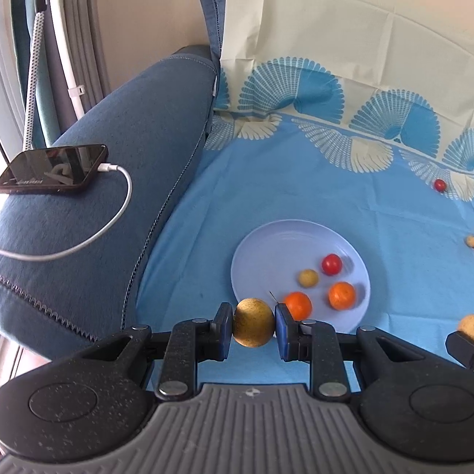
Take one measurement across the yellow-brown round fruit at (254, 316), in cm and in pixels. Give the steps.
Physical size ~ 2.5 cm
Opposite edges: (254, 298), (254, 347)
Size in pixels = 347 - 298 = 49 px
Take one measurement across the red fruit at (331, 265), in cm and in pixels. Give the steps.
Physical size ~ 3.3 cm
Opposite edges: (331, 253), (331, 275)
Size in pixels = 275 - 253 = 22 px
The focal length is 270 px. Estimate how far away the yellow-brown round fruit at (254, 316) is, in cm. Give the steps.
Depth = focal length * physical size / size in pixels = 270 * 2.5 / 49 = 13.8 cm
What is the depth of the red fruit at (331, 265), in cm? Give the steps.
Depth = focal length * physical size / size in pixels = 270 * 3.3 / 22 = 40.5 cm
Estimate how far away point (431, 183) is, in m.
0.568
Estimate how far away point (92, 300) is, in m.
0.236
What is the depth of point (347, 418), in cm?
4.9
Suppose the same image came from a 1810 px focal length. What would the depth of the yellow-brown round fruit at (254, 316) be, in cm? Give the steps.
Depth = focal length * physical size / size in pixels = 1810 * 2.5 / 49 = 92.3 cm
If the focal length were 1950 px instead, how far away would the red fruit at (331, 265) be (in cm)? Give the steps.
Depth = focal length * physical size / size in pixels = 1950 * 3.3 / 22 = 292.5 cm
